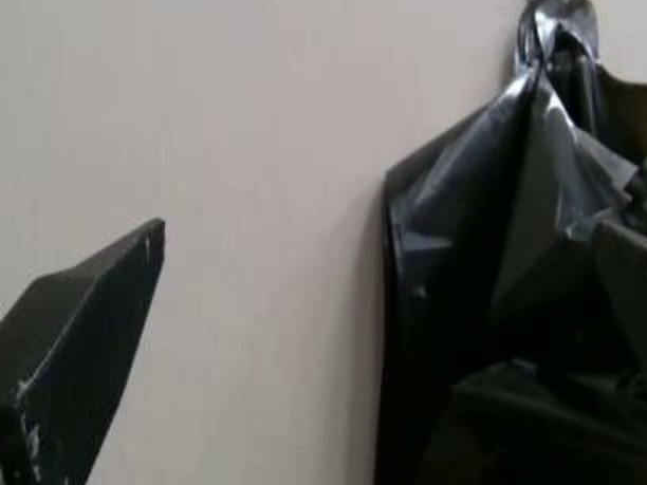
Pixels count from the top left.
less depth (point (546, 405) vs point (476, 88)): Point (546, 405).
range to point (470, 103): 417 millimeters.
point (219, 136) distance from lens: 385 millimeters.
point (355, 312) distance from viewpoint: 403 millimeters.
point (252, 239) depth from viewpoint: 390 millimeters.
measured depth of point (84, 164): 370 millimeters.
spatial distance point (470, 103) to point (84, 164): 298 millimeters.
